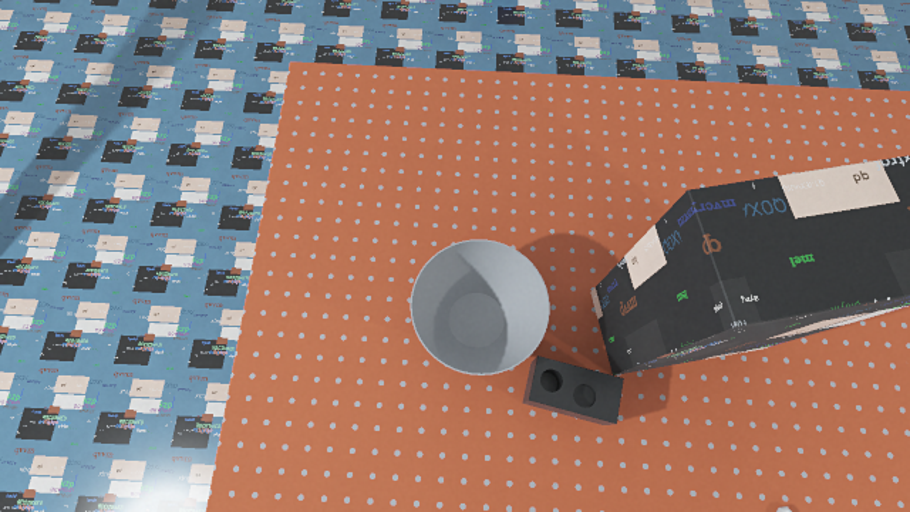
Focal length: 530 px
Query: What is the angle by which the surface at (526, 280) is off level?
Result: About 66°.
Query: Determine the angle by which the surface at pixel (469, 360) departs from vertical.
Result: About 30°.
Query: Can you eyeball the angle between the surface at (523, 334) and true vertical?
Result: About 29°.
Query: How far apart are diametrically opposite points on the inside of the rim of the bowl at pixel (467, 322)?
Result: About 4.4 inches.
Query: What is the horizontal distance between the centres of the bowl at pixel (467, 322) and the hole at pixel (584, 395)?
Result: About 4.3 inches.
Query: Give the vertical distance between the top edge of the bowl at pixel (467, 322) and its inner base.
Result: About 2.3 inches.
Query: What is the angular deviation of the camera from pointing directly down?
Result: About 19°.
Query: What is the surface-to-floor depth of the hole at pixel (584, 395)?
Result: About 0.3 inches.
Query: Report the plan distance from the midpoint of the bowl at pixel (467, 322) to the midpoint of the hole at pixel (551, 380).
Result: About 3.3 inches.
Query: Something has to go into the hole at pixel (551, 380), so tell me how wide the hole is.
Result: About 0.7 inches.
